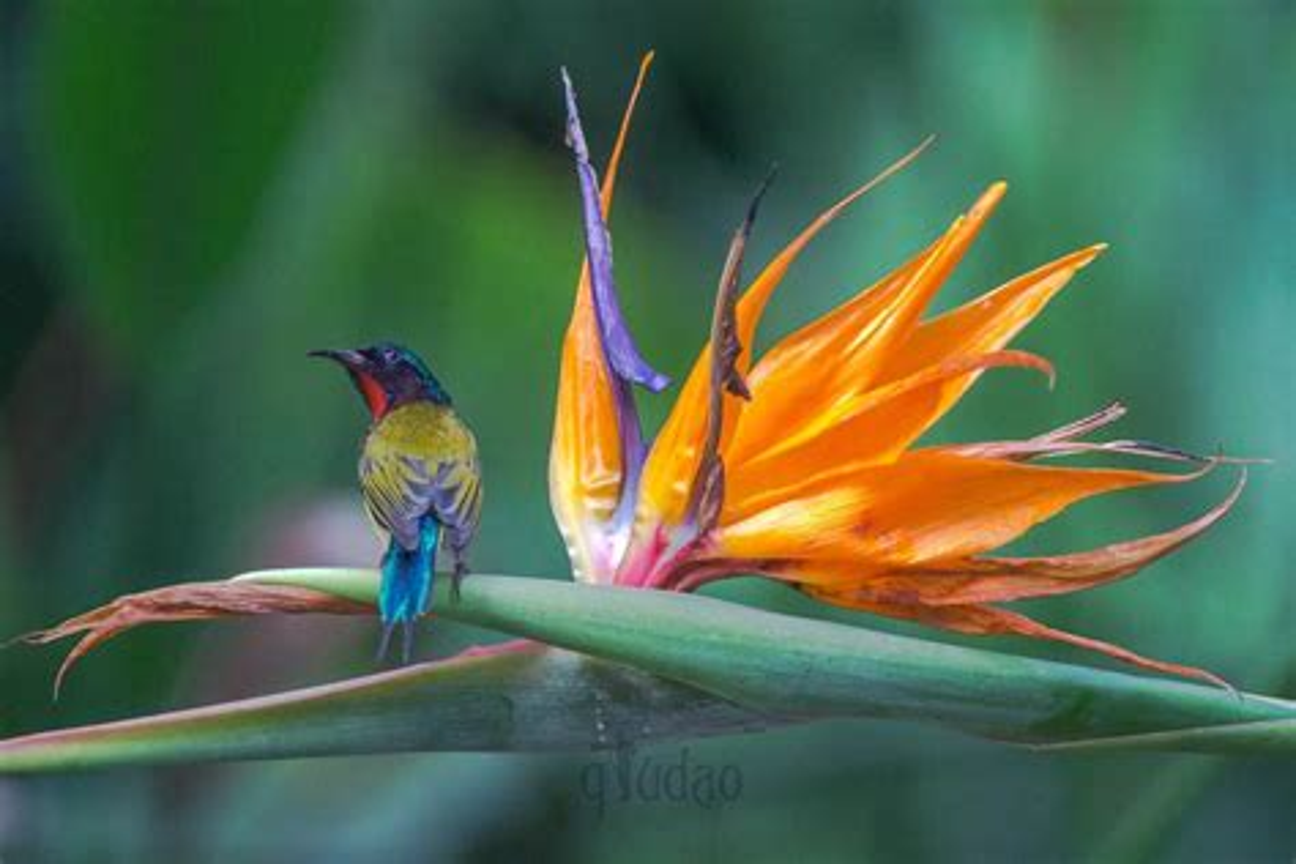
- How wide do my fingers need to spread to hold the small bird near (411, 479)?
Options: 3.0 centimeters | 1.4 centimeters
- 3.0 centimeters
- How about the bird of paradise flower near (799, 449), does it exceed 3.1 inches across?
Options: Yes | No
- Yes
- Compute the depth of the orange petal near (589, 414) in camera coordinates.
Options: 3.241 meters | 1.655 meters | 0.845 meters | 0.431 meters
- 0.845 meters
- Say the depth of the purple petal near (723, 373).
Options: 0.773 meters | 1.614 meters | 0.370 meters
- 0.773 meters
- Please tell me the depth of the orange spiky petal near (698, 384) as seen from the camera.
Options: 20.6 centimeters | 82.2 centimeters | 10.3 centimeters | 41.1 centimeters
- 82.2 centimeters
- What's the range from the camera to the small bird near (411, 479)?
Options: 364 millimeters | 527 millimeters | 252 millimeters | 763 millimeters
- 763 millimeters
